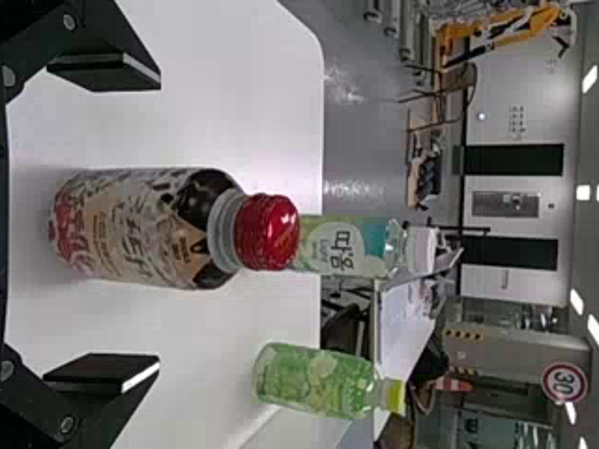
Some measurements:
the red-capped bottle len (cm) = 13
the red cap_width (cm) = 3
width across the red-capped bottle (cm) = 6
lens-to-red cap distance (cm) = 19
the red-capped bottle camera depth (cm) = 19
